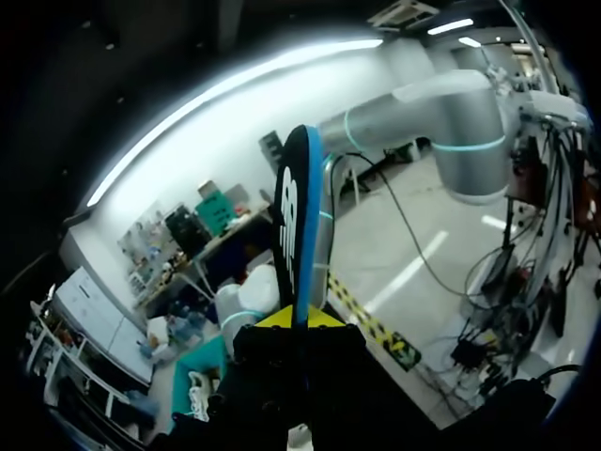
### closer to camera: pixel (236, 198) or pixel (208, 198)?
Pixel (208, 198)

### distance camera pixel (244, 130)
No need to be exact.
8 ft

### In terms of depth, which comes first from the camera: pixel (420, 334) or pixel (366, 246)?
Pixel (420, 334)

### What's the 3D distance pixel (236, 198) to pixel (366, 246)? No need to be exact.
6 ft

